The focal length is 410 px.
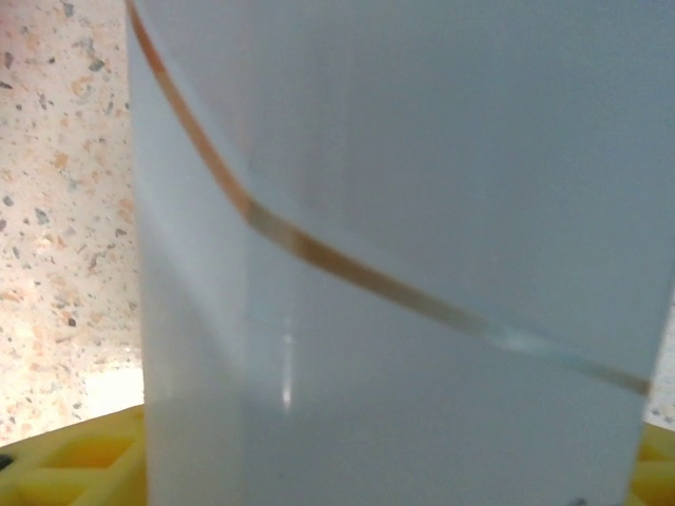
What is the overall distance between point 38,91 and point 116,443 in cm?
7.5

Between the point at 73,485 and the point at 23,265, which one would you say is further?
the point at 23,265

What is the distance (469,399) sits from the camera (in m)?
0.049

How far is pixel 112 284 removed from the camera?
9.7 cm

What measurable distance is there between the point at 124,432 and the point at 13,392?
5.4cm

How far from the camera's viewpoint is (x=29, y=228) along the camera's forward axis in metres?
0.094

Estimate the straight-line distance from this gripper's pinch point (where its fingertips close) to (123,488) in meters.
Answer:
0.049

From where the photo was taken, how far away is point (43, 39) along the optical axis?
86mm

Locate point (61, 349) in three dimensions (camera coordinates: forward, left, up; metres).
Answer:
(0.099, 0.067, -0.022)

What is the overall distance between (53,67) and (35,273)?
0.152ft

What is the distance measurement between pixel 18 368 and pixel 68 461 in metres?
0.051

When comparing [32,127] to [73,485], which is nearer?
[73,485]

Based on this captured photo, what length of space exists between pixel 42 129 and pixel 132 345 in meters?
0.053

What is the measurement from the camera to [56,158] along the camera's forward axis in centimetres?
9.1

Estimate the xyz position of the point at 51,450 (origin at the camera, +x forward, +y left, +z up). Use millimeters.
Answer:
(65, 46, -31)

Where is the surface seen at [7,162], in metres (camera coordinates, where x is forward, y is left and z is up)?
(0.091, 0.074, 0.021)

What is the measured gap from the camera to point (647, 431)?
70 millimetres

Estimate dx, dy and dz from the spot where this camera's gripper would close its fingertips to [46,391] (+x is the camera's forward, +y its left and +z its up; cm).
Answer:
(0.8, 7.4, 0.1)

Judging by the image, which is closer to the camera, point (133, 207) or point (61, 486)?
point (61, 486)

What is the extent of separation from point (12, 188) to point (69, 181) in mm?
13

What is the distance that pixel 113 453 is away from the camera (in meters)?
0.069

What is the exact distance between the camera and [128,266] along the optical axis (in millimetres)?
96

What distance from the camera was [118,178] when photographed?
9.2 cm
